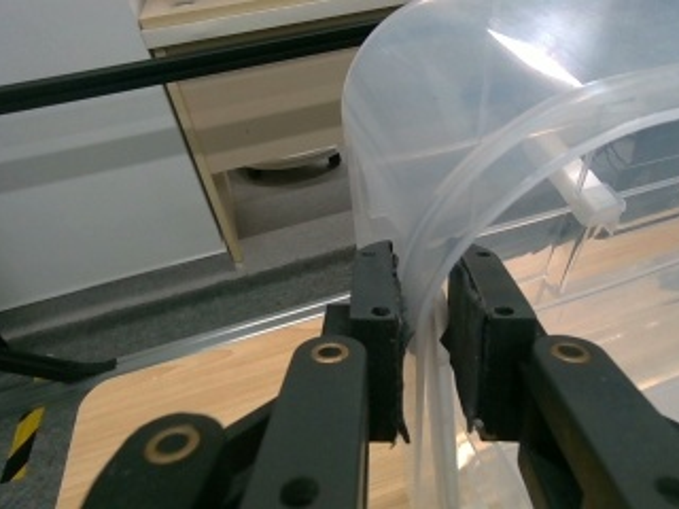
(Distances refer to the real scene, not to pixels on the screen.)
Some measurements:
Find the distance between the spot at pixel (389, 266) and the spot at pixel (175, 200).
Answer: I get 1.32 m.
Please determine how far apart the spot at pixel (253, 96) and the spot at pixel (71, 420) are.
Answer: Around 0.92 m, point to point.
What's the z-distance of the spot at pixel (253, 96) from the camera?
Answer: It's roughly 1.25 m from the lens.
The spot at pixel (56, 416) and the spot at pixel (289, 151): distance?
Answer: I'd say 0.89 m.
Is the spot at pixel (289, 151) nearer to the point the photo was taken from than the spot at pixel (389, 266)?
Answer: No.
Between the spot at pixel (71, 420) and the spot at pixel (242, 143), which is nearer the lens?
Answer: The spot at pixel (71, 420) is closest.
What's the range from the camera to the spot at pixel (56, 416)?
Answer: Roughly 1.14 m.
